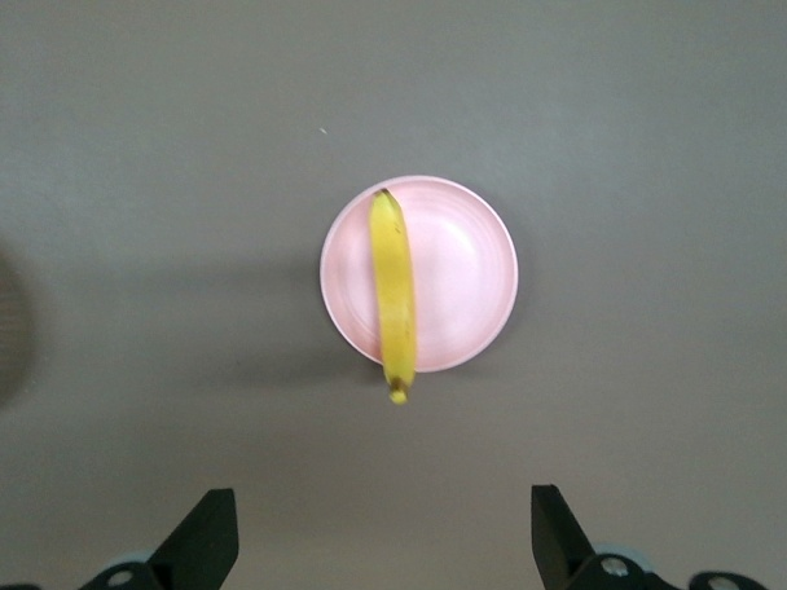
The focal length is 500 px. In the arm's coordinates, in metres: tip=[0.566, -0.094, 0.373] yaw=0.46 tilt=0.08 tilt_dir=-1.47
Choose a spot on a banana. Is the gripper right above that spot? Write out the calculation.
Banana: at (394, 300)
Spot straight below the gripper: (412, 310)
Gap right in the picture ≈ -0.017 m
Gap up in the picture ≈ 0.011 m
Picture right, in the arm's axes = (cos(yaw), sin(yaw)) = (cos(0.46), sin(0.46)) = (0.896, 0.444)
Picture up, in the arm's axes = (-sin(yaw), cos(yaw)) = (-0.444, 0.896)
Move = gap right × picture right + gap up × picture up = -0.017 × (0.896, 0.444) + 0.011 × (-0.444, 0.896) = (-0.020, 0.002) m
New position = tip + move = (0.566, -0.094) + (-0.020, 0.002) = (0.546, -0.092) m
Length of the move = √((-0.020)² + 0.002²) = 0.02010 m
Lined up (within 0.02 m)? 0.02010 ≥ 0.02, so no
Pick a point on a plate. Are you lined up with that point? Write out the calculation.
Plate: at (458, 272)
Spot straight below the gripper: (412, 310)
Gap right in the picture ≈ 0.046 m
Gap up in the picture ≈ 0.033 m
Picture right, in the arm's axes = (cos(yaw), sin(yaw)) = (cos(0.46), sin(0.46)) = (0.896, 0.444)
Picture up, in the arm's axes = (-sin(yaw), cos(yaw)) = (-0.444, 0.896)
Move = gap right × picture right + gap up × picture up = 0.046 × (0.896, 0.444) + 0.033 × (-0.444, 0.896) = (0.027, 0.050) m
New position = tip + move = (0.566, -0.094) + (0.027, 0.050) = (0.593, -0.044) m
Length of the move = √(0.027² + 0.050²) = 0.057 m
Lined up (within 0.02 m)? 0.057 ≥ 0.02, so no
